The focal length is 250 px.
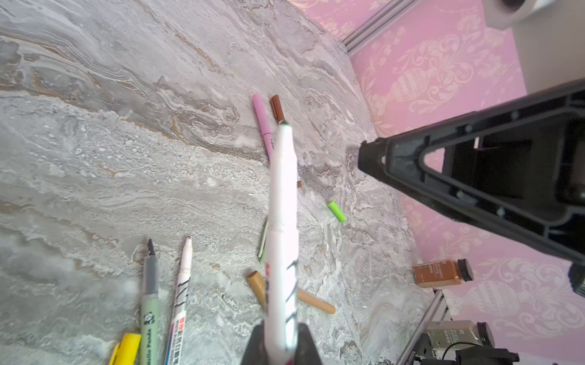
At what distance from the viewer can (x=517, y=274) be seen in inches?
23.81

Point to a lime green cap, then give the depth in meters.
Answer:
(337, 211), 0.425 meters

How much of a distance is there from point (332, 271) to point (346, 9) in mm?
652

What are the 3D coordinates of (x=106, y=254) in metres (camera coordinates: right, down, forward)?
(-0.137, 0.050, 0.181)

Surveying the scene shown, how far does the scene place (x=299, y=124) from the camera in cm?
44.1

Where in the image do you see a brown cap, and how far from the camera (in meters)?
(277, 108), 0.395 meters

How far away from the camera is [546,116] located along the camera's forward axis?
0.102 meters

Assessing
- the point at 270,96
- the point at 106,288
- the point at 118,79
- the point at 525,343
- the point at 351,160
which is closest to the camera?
the point at 106,288

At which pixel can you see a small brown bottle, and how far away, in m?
(441, 272), 0.557 m

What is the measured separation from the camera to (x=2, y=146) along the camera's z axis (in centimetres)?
15.9

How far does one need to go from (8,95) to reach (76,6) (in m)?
0.108

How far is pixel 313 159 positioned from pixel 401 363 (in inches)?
13.96

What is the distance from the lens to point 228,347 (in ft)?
0.731

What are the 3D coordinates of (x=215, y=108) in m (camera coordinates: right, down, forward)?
(-0.094, -0.084, 0.312)

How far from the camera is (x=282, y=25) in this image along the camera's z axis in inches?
20.60

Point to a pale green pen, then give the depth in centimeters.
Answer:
(150, 322), 17.7 centimeters

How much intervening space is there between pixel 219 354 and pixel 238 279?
62 millimetres

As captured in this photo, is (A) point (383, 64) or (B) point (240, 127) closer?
(B) point (240, 127)

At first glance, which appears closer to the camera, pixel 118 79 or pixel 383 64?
pixel 118 79

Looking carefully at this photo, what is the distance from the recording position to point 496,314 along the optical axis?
628mm

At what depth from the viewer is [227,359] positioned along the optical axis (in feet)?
0.718

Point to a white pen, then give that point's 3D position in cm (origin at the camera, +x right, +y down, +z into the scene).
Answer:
[282,212], at (-0.3, 0.8, 7.6)
